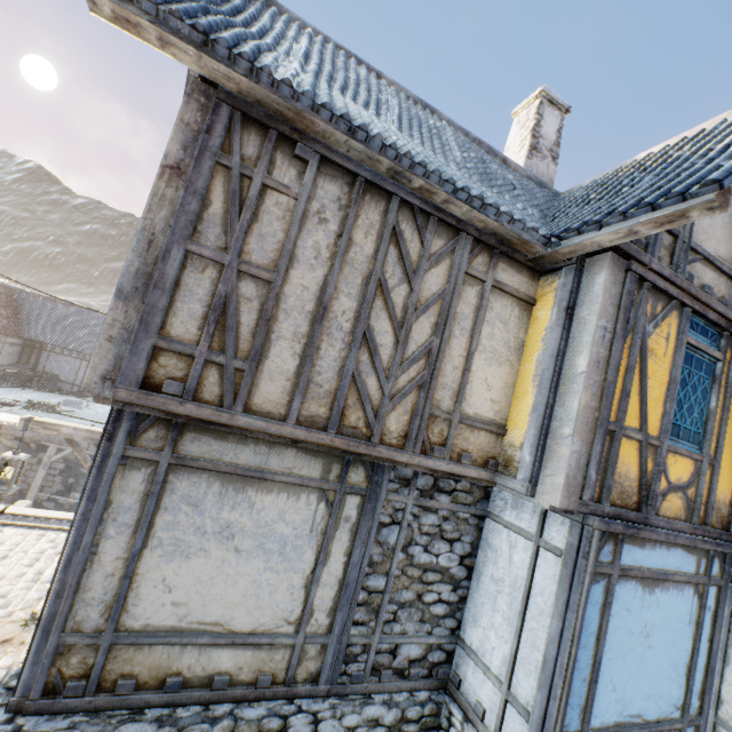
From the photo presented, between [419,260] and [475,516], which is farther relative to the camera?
[475,516]

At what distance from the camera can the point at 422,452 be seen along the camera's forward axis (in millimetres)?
4316

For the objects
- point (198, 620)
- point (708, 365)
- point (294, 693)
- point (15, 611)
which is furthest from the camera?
point (15, 611)

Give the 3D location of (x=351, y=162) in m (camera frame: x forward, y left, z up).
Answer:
(3.89, 0.15, 2.16)

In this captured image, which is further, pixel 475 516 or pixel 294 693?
pixel 475 516

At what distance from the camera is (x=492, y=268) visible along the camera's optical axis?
466 cm

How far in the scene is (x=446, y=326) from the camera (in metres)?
4.39

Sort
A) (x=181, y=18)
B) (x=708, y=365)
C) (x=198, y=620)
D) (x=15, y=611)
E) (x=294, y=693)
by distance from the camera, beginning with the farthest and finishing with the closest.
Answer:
(x=15, y=611), (x=708, y=365), (x=294, y=693), (x=198, y=620), (x=181, y=18)

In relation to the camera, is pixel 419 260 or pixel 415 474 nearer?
pixel 419 260

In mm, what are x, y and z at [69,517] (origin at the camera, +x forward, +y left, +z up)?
(8672, 7032, -3591)

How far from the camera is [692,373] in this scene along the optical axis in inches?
194

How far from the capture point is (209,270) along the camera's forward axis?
3404 mm

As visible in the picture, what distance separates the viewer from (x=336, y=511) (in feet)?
14.7

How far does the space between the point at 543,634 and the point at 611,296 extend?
3.98m

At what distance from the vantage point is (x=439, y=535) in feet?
16.8

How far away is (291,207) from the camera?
3.70m

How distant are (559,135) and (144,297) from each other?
9.37 metres

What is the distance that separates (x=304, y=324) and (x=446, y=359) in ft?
5.84

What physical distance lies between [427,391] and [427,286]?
4.08 ft

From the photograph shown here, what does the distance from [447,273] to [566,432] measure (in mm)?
2282

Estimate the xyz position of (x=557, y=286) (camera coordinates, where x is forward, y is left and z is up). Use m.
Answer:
(4.72, -2.47, 1.02)

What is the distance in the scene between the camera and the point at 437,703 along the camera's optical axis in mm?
4914

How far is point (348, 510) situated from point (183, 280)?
3.22m
